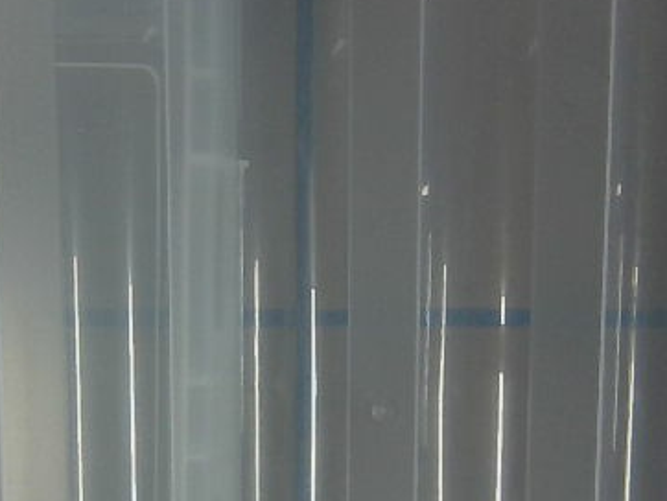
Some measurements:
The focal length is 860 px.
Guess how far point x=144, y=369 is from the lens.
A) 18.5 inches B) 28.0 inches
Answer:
A
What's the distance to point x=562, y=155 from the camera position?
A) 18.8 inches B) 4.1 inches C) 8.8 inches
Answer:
A
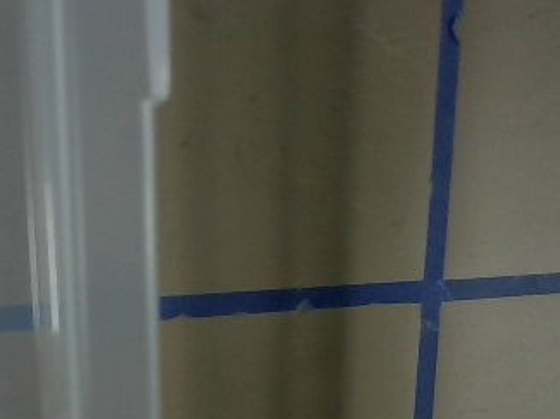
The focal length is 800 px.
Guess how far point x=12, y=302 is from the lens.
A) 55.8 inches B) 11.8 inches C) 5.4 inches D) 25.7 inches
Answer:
B
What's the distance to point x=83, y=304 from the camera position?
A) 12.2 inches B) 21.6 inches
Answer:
A
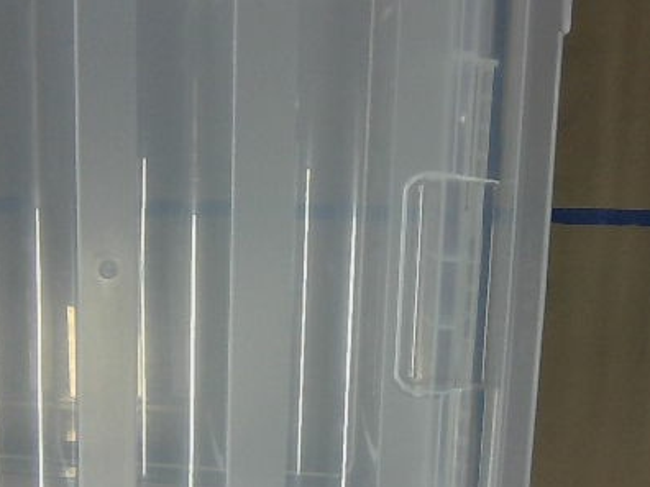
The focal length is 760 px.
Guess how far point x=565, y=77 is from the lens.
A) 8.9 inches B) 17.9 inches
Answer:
B
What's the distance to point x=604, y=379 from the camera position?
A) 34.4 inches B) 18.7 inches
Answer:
B
